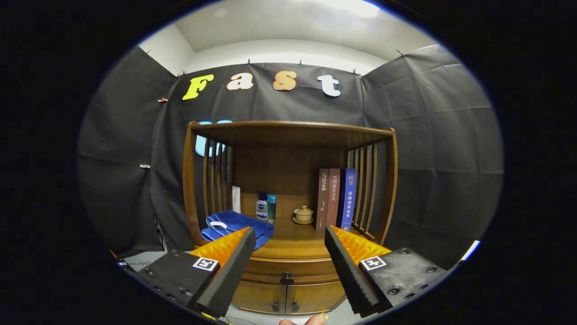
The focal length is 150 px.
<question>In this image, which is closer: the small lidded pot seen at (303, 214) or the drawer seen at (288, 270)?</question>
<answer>the drawer</answer>
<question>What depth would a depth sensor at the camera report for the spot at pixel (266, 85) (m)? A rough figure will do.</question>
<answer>1.07 metres</answer>
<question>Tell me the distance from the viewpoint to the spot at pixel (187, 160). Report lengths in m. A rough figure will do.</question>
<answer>0.30 metres</answer>
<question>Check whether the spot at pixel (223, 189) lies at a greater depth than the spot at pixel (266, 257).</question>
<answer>yes</answer>
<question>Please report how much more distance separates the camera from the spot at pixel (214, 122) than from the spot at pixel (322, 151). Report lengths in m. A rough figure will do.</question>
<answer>0.32 metres</answer>
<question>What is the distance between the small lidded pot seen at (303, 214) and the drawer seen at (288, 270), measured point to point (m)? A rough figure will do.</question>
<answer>0.26 metres</answer>
